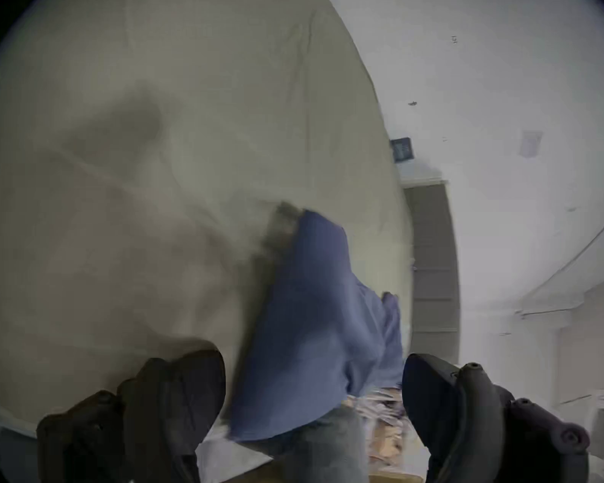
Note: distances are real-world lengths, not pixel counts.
Prompt: How far off is pixel <144, 142> from pixel <155, 220>? A rough figure will do.
Response: ~3 centimeters

Prompt: Tell me the distance from the viewpoint to pixel <144, 142>. A rough figure will do.
Response: ~7 centimeters

Prompt: Compare the depth of pixel <343, 142> and pixel <490, 179>. Which is farther?
Response: Pixel <490, 179>

Prompt: How far does the camera sit from pixel <155, 220>? A rough figure will do.
Response: ~8 centimeters

Prompt: Compare the depth of pixel <364, 129> and pixel <225, 316>. Which is farther?
Response: Pixel <364, 129>

Prompt: How far from the camera would you say pixel <422, 334> is? A rough figure will do.
Response: ~86 centimeters

Prompt: Measure the straight-line distance from pixel <422, 334> to pixel <225, 316>. A rough figure will do.
Response: ~105 centimeters

Prompt: Could you work out the distance between pixel <343, 142> and pixel <490, 179>? A rough figure will do.
Response: ~152 centimeters

